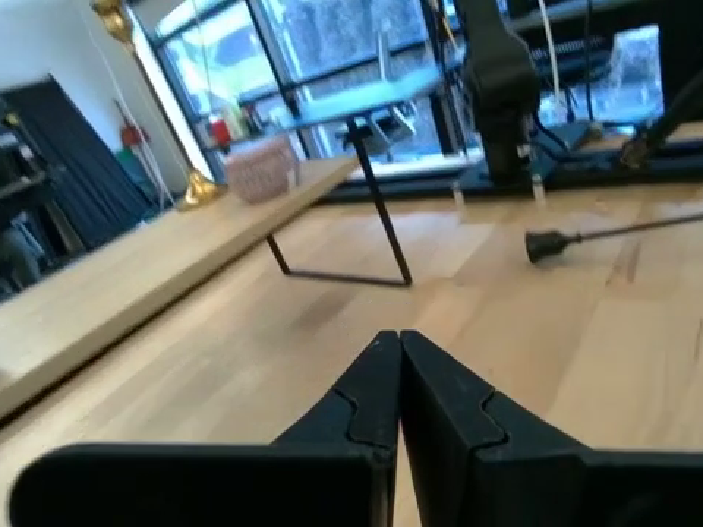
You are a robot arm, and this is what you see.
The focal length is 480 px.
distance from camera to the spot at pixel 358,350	42.5 centimeters.
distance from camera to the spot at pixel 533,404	30.6 centimeters.
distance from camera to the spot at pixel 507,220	55.0 centimeters.
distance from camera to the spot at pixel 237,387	43.9 centimeters.
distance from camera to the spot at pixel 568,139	63.0 centimeters.
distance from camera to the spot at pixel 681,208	44.7 centimeters.
